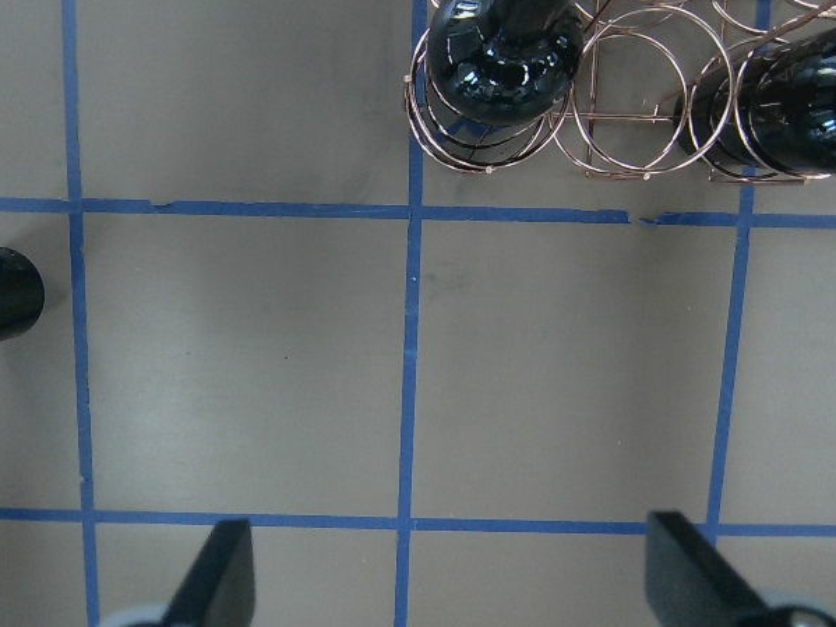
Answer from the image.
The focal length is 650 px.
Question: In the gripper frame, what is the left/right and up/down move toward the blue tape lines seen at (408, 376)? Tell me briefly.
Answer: Go 0.5 centimeters to the left and 3.4 centimeters down.

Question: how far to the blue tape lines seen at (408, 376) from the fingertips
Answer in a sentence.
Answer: The separation between the fingertips and the blue tape lines seen at (408, 376) measures 32.1 centimeters.

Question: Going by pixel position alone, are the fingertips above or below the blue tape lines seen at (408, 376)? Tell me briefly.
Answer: The fingertips appear below the blue tape lines seen at (408, 376) in the image.

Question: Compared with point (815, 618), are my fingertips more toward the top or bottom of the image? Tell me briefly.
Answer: The fingertips are closer to the top edge than point (815, 618).

